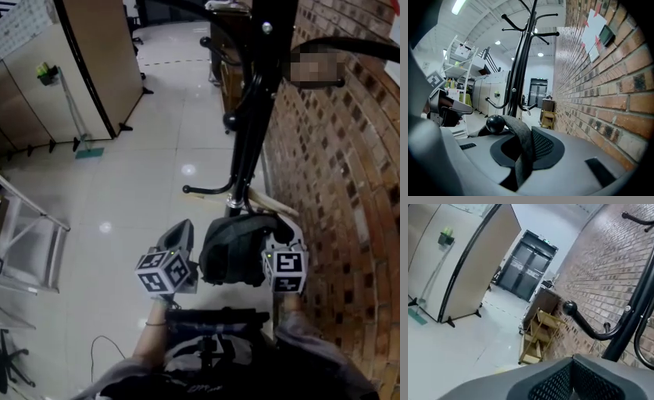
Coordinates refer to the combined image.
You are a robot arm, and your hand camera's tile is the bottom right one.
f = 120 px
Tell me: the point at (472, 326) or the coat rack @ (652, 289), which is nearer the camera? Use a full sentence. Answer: Between the point at (472, 326) and the coat rack @ (652, 289), the one closer to the camera is the coat rack @ (652, 289).
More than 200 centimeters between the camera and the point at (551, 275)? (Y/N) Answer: Y
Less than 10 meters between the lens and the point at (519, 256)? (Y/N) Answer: Y
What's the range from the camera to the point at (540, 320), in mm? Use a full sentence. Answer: Along the camera's viewing axis, the point at (540, 320) is 1337 millimeters out.
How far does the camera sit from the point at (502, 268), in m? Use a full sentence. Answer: Relative to the camera, the point at (502, 268) sits at a depth of 4.566 meters.
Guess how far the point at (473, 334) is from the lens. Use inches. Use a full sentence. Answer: Seen from the camera, the point at (473, 334) lies at a depth of 62.5 inches.
